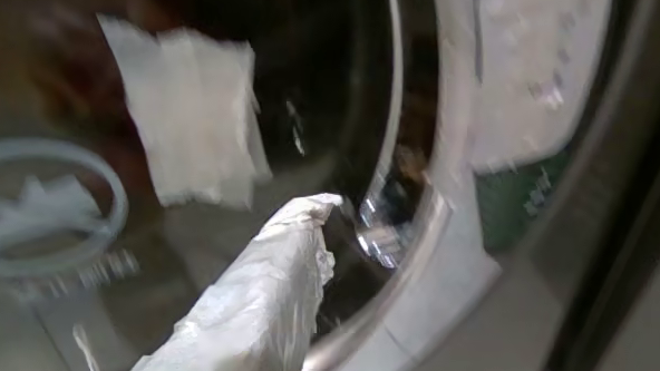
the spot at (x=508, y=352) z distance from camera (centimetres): 47
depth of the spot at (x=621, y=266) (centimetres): 45
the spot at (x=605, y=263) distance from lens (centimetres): 45
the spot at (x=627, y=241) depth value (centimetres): 43
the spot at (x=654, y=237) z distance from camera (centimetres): 41
